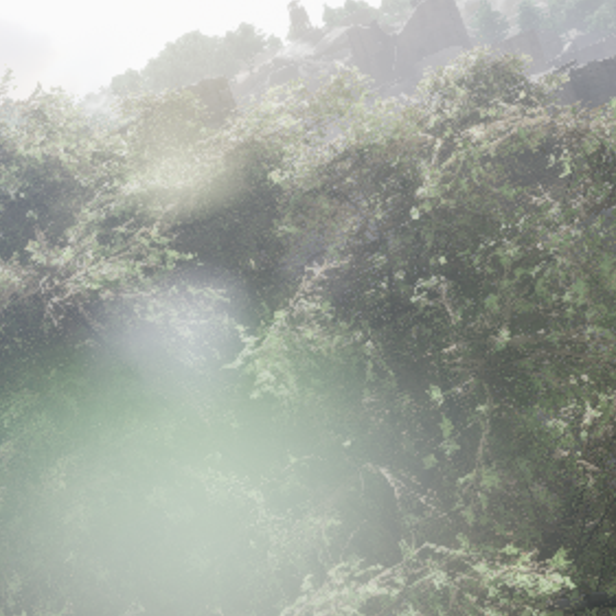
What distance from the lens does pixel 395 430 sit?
16.9ft

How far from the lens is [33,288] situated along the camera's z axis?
3.86 metres

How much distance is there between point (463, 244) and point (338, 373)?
120 centimetres

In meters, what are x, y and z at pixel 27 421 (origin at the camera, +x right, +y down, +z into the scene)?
(-1.59, 0.64, 3.80)

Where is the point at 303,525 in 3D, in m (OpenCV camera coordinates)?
(-0.05, 0.99, 3.39)

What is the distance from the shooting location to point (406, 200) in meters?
5.55

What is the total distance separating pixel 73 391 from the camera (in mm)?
3986

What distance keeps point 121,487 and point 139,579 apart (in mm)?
541

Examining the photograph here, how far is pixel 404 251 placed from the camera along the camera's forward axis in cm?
522

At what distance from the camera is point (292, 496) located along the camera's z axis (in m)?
4.59

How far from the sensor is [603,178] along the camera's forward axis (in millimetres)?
4042

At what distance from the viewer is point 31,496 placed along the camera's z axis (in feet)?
11.9

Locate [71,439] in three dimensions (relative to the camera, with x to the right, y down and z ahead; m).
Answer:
(-1.25, 0.69, 3.59)

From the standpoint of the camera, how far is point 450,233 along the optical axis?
16.4 ft
